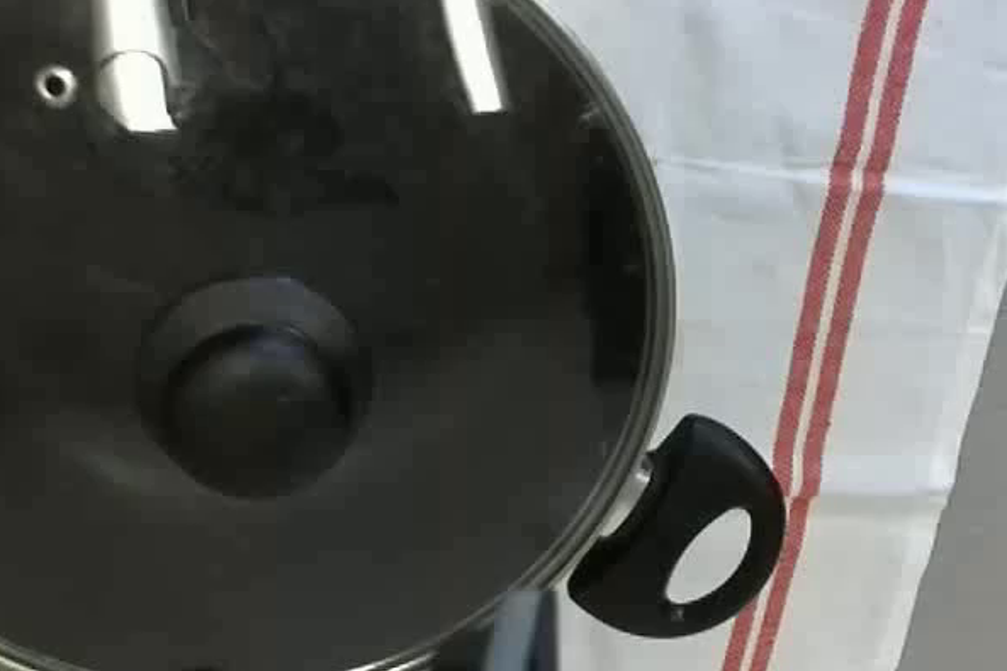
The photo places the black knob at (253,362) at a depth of 0.298 meters.
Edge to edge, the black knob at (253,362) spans 0.056 meters.
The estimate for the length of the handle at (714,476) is 0.071 meters.
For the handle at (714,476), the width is 0.050 meters.
